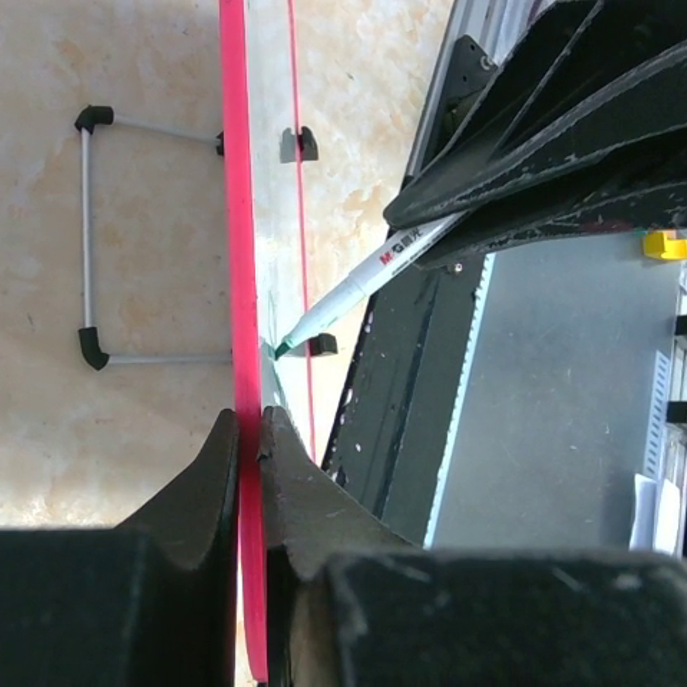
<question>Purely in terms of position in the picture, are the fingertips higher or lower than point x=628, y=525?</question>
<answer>higher</answer>
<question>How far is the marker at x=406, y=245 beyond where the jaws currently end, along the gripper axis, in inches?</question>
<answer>2.6 inches</answer>
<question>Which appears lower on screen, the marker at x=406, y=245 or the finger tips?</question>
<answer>the finger tips</answer>
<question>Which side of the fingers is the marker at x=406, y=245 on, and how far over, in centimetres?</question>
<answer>4.7 centimetres to the right</answer>
